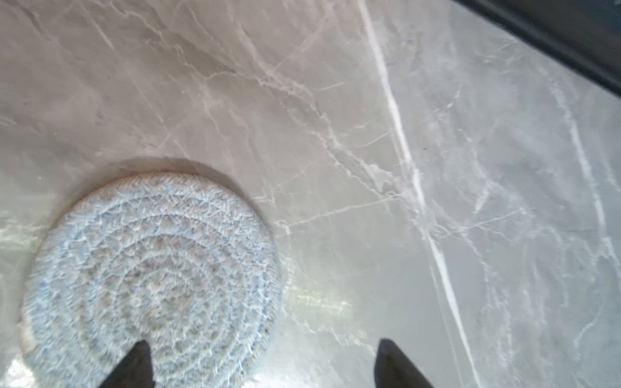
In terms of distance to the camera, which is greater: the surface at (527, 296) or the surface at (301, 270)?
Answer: the surface at (527, 296)
